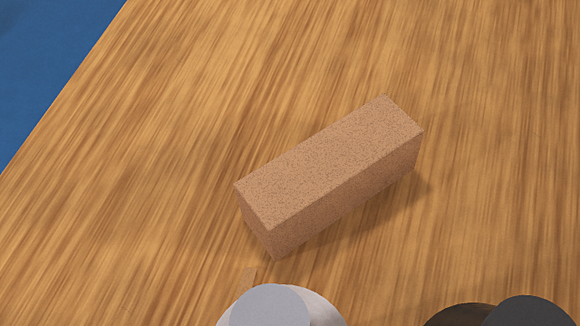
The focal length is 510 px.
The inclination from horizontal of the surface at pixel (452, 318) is 64 degrees.
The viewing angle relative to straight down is 33 degrees.
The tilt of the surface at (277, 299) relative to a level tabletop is 0 degrees.
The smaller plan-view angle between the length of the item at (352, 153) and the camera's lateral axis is 35 degrees.
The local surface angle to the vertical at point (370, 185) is 0 degrees.
